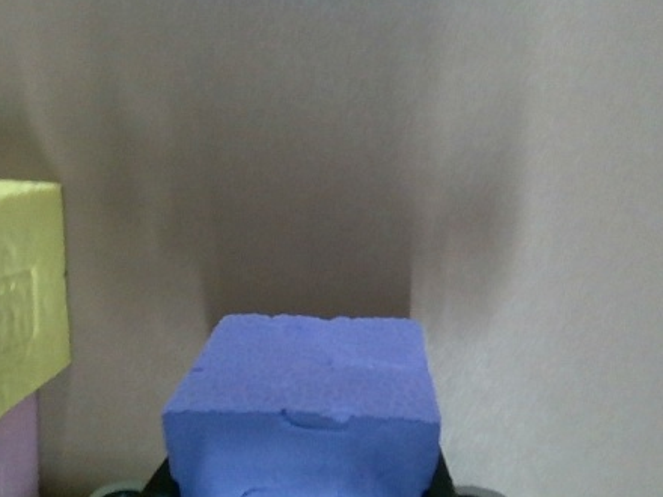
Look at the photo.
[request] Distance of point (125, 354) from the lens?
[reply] about 7.9 in
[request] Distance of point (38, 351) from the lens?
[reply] about 7.2 in
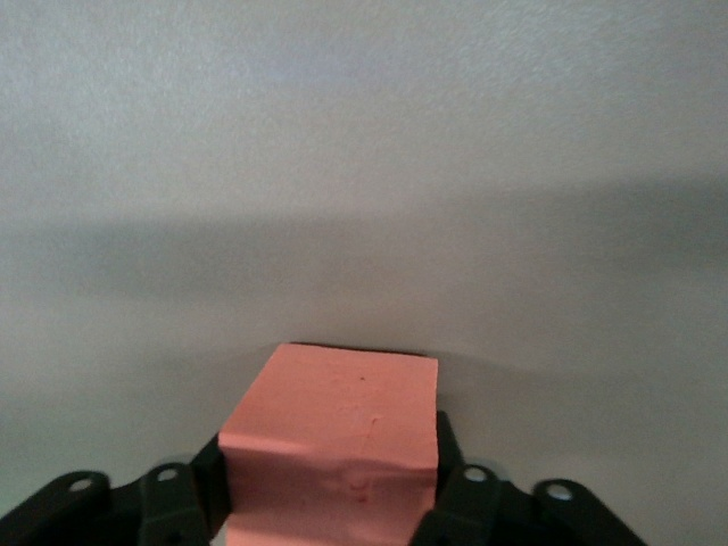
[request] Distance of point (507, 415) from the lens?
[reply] about 7.0 in
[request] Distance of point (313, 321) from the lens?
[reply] about 6.8 in
